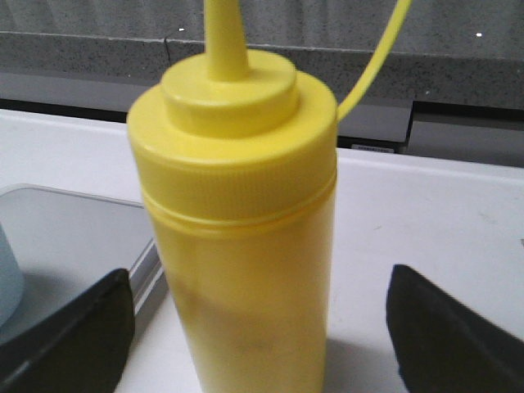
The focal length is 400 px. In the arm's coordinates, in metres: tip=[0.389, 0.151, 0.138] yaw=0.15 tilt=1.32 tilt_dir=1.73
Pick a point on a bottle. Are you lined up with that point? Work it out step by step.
Bottle: pixel (233, 135)
Where the gripper would land if it went straight down: (269, 297)
Error right in the picture ≈ -0.005 m
Error up in the picture ≈ 0.011 m
Picture right, in the arm's axes = (cos(yaw), sin(yaw)) = (cos(0.15), sin(0.15)) = (0.989, 0.149)
Picture up, in the arm's axes = (-sin(yaw), cos(yaw)) = (-0.149, 0.989)
Move = error right × picture right + error up × picture up = -0.005 × (0.989, 0.149) + 0.011 × (-0.149, 0.989) = (-0.007, 0.010) m
New position = tip + move = (0.389, 0.151) + (-0.007, 0.010) = (0.382, 0.161) m
Length of the move = √((-0.007)² + 0.010²) = 0.012 m
Lined up (within 0.02 m)? 0.012 < 0.02, so yes
